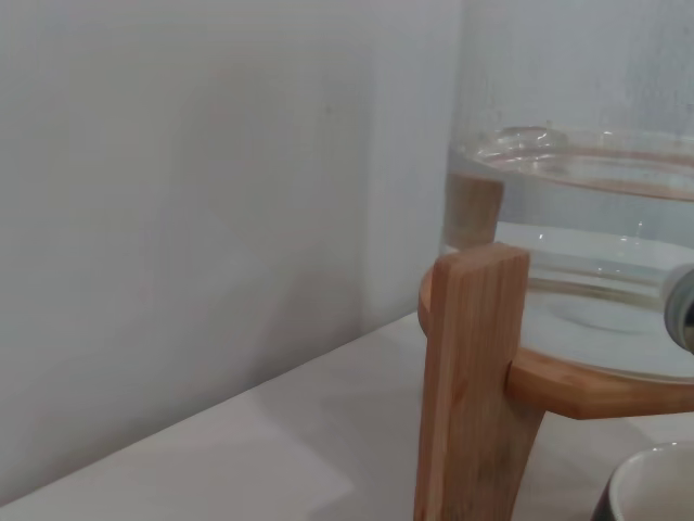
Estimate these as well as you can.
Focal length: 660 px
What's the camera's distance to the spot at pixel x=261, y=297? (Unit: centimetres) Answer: 40
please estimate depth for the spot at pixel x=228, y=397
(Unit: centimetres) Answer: 40
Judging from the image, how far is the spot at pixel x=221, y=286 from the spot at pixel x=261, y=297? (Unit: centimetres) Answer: 3
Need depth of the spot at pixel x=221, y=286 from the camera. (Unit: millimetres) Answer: 376
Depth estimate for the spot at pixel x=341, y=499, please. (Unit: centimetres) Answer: 31
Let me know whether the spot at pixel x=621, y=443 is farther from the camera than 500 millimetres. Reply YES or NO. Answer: NO
